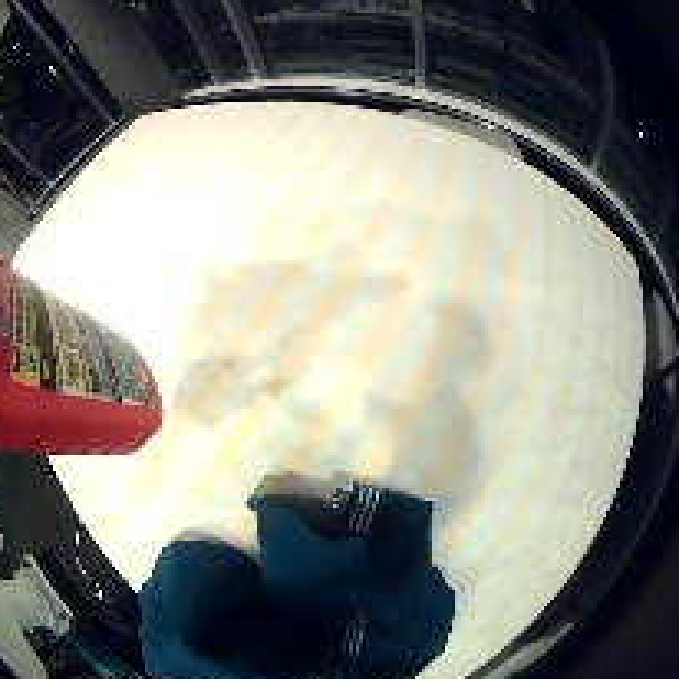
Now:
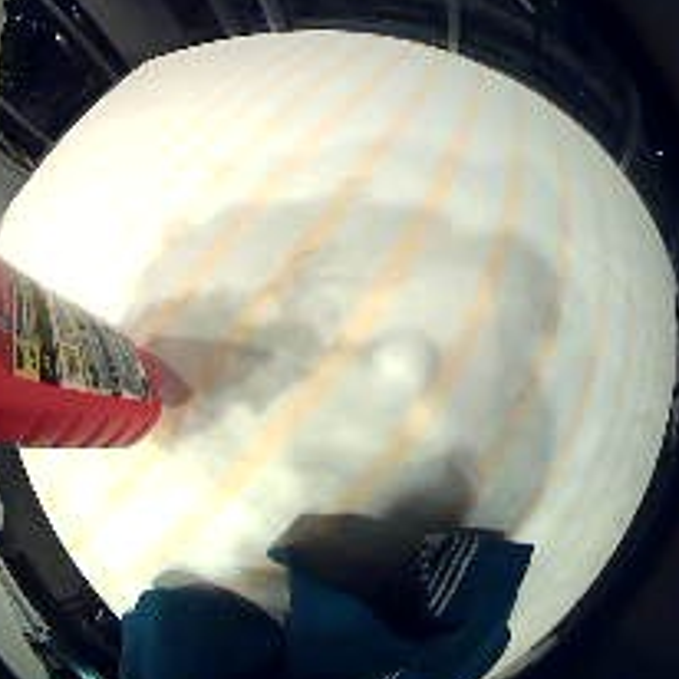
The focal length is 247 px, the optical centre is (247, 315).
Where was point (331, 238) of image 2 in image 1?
[281, 305]
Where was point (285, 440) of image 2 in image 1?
[254, 428]
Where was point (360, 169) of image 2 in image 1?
[304, 253]
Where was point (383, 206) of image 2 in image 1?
[316, 280]
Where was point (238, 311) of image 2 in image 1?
[225, 352]
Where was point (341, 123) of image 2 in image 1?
[295, 211]
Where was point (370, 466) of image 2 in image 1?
[305, 442]
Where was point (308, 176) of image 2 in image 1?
[269, 259]
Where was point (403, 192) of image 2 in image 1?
[331, 269]
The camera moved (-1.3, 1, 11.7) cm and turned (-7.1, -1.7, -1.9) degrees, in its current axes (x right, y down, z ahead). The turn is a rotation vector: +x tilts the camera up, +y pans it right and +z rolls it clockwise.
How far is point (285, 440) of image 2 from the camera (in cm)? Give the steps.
Same point in image 1: (254, 428)
Lens distortion: too large to triangulate
Depth: about 14.7 cm
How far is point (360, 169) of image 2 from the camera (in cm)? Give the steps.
Same point in image 1: (304, 253)
Lens distortion: too large to triangulate
Depth: about 19.0 cm
